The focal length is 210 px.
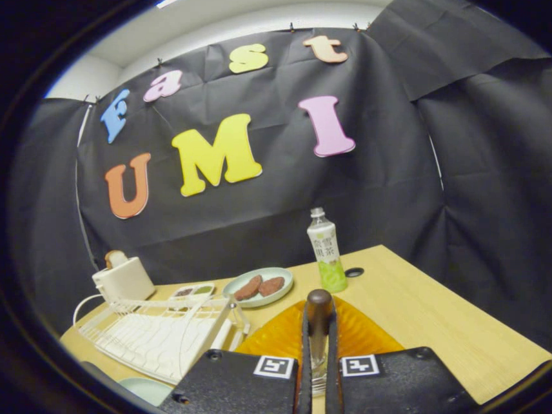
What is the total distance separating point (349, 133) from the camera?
29.70 inches

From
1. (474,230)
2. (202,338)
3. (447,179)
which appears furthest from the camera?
(447,179)

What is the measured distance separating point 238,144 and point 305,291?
650mm

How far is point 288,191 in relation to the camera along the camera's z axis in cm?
77.9

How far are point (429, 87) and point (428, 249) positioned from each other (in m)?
0.838

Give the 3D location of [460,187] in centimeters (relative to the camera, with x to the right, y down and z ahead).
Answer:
(70.3, -10.1, 56.6)

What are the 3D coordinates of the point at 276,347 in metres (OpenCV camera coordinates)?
(-0.004, 0.076, 0.078)

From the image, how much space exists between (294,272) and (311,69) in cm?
99.2

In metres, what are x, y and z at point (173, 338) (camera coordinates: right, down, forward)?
(-0.256, 0.321, 0.328)

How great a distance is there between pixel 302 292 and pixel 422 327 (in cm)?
31.5

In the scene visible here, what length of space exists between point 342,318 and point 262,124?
82.8 cm

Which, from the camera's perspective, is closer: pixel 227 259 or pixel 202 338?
pixel 202 338

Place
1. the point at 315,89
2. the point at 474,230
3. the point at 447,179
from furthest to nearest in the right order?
the point at 315,89, the point at 447,179, the point at 474,230

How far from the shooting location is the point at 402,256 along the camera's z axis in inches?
29.48

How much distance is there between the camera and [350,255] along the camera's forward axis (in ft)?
2.109

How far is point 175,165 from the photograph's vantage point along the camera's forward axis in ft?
2.637

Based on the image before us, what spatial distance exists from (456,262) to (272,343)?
3.273 ft

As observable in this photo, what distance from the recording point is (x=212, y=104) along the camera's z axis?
0.791 m

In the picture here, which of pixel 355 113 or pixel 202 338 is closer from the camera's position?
pixel 202 338

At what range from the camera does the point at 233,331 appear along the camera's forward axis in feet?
1.157

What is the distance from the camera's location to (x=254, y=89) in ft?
2.566

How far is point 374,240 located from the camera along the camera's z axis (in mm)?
762

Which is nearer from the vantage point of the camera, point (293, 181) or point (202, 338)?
point (202, 338)
